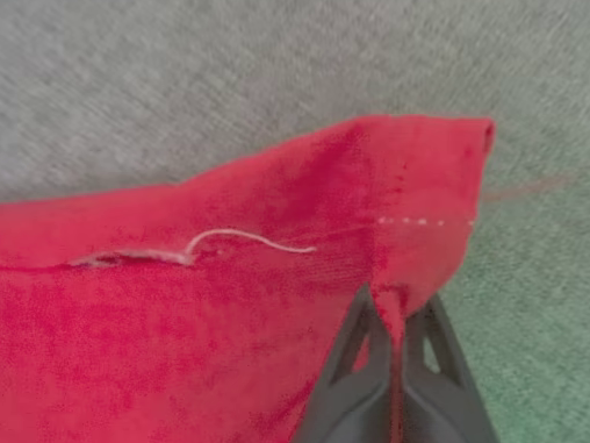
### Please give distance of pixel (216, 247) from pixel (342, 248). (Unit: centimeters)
2.3 cm

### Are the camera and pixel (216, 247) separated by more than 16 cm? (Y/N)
N

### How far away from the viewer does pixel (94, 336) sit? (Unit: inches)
4.4 in

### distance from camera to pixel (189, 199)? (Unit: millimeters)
111 mm

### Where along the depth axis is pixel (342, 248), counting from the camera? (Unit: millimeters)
109 mm

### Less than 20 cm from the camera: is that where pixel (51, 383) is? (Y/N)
Y

